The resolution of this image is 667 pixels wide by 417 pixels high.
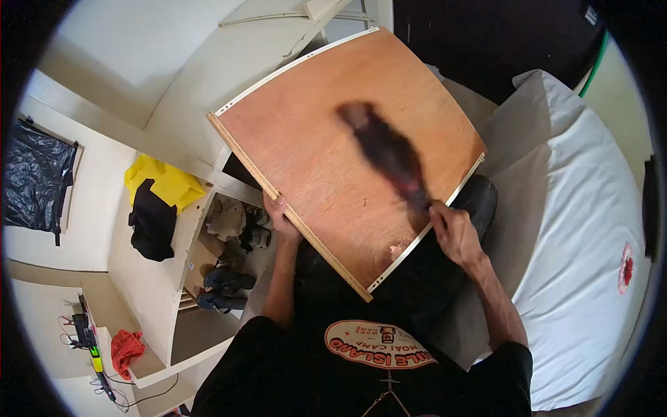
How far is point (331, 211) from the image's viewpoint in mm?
360

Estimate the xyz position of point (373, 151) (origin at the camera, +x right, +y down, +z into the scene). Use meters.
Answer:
(0.073, -0.105, 0.375)

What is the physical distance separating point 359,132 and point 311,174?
0.382ft

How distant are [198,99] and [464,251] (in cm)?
77.1

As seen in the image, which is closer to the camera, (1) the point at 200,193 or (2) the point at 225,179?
(1) the point at 200,193

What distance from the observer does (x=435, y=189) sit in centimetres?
40.5

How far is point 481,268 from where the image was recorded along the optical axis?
28.2cm

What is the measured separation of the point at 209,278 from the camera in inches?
29.85

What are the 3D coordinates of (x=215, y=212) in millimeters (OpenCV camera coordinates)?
(-534, 15, 865)

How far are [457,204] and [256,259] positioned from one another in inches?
30.85

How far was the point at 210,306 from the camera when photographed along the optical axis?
0.777 meters

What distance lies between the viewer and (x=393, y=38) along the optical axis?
410 mm

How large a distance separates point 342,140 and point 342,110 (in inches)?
2.24

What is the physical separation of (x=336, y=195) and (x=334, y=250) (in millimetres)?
93

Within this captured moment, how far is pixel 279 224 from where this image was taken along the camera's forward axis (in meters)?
0.341

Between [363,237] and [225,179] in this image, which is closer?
[363,237]

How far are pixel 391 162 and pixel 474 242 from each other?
0.207 metres

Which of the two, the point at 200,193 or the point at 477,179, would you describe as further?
the point at 477,179

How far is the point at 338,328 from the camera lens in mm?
301

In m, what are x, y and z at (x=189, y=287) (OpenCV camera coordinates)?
(-0.677, 0.368, 0.787)

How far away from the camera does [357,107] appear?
1.173 ft
